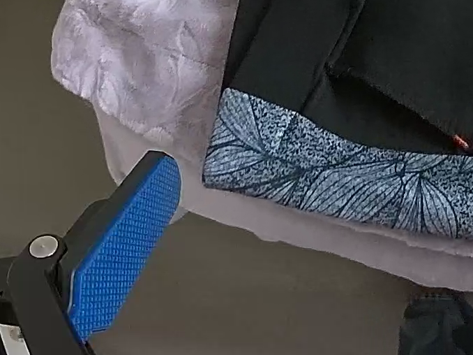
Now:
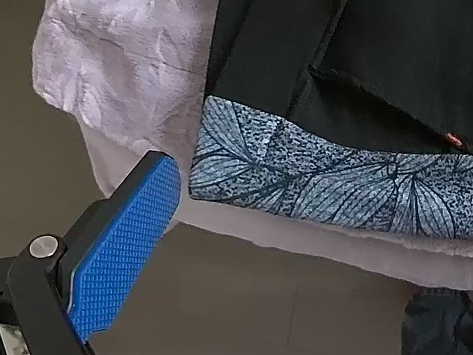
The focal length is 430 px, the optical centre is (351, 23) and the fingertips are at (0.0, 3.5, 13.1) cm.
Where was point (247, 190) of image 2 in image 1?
[259, 180]
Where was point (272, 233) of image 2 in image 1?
[280, 226]
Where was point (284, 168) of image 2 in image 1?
[296, 161]
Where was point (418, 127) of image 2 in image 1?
[426, 127]
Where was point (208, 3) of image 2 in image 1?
out of view
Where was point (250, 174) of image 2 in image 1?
[263, 165]
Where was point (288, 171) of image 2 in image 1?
[300, 164]
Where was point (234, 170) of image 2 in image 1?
[247, 161]
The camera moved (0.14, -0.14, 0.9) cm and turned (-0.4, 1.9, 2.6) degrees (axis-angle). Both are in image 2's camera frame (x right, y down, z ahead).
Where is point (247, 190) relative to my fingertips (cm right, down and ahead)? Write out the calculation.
In image 1: (259, 180)
Lens distortion: too large to triangulate
Depth by eye: about 21.1 cm
Right of the camera: about -5.5 cm
Down from the camera: about 8.9 cm
Offset = (right, down, depth) - fingertips = (-5.5, 8.9, 21.1) - (0.0, 3.5, 13.1) = (-5.5, 5.4, 8.0) cm
Between the fingers? no
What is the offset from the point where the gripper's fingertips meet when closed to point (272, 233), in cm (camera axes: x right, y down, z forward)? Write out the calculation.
In image 1: (280, 226)
Lens distortion: too large to triangulate
Depth by eye: about 24.8 cm
Right of the camera: about -5.0 cm
Down from the camera: about 13.4 cm
Offset = (right, down, depth) - fingertips = (-5.0, 13.4, 24.8) - (0.0, 3.5, 13.1) = (-5.0, 9.9, 11.7) cm
Between the fingers? no
